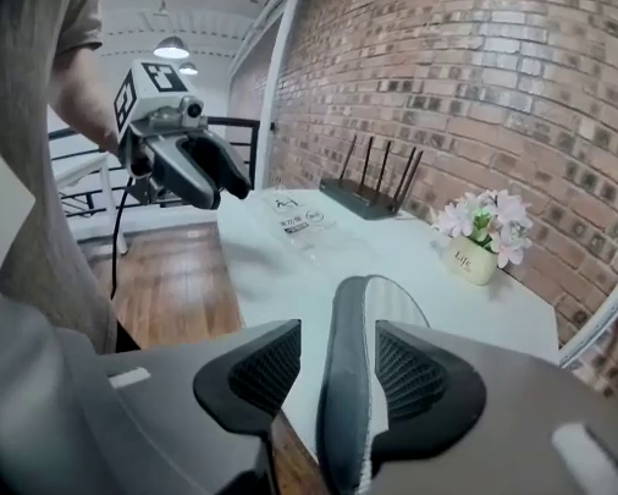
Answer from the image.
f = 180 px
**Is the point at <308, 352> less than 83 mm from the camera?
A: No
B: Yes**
A

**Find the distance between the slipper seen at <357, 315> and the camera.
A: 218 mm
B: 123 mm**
A

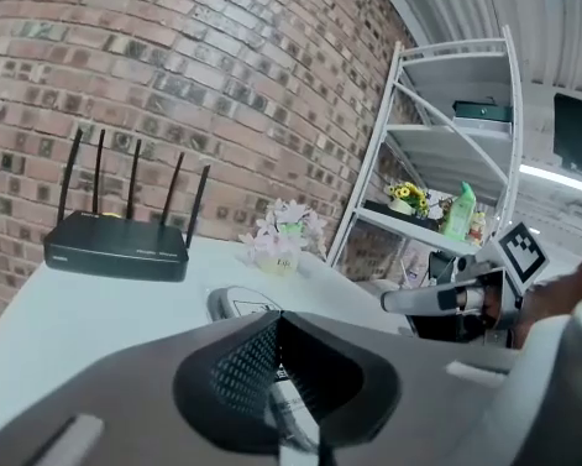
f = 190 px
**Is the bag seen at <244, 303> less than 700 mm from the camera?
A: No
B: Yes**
B

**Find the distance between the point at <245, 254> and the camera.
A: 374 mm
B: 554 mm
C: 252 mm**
B

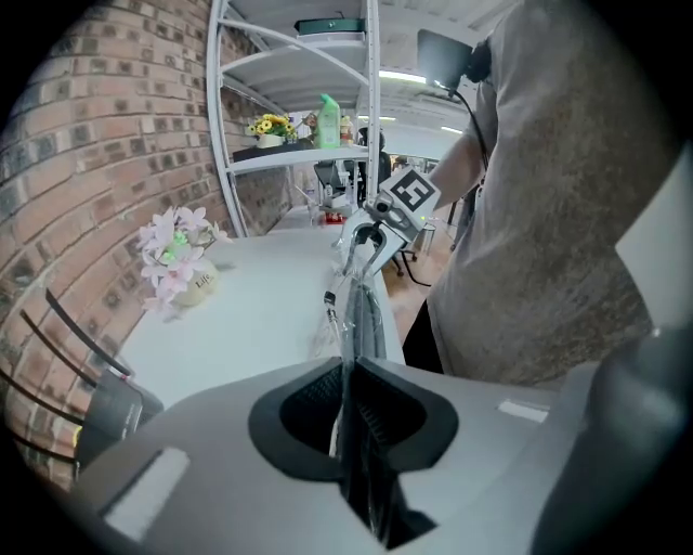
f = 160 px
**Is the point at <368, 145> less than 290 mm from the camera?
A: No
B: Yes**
A

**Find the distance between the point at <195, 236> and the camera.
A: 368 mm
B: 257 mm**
B

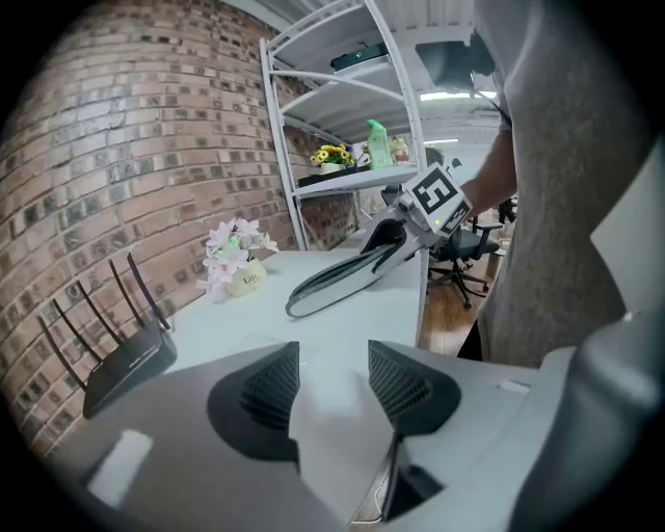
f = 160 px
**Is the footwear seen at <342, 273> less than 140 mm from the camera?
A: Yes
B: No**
B

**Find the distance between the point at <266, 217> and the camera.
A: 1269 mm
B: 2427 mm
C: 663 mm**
C

